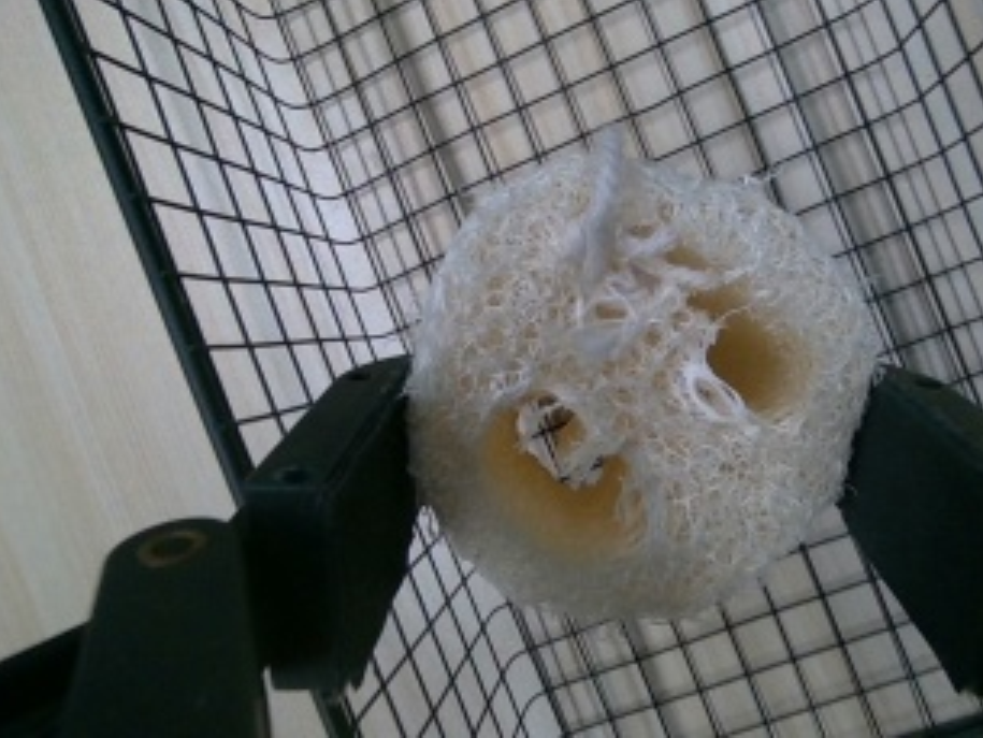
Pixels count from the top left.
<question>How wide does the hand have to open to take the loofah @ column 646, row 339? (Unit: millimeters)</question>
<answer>52 mm, roughly.</answer>
